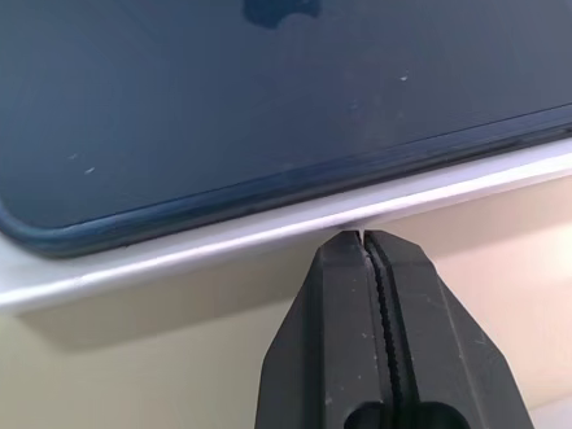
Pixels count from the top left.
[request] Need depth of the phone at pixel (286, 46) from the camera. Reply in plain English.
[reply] The phone at pixel (286, 46) appears at a camera distance of 9.3 centimetres.
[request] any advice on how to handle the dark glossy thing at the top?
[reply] hold it gently by its edges so the smooth surface doesn't get scratched.
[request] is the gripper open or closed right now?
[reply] closed, or very nearly
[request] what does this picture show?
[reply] a close-up of black gripper jaws pointing at the edge of a white surface, with a dark, rounded-corner device that looks like a phone lying on it.
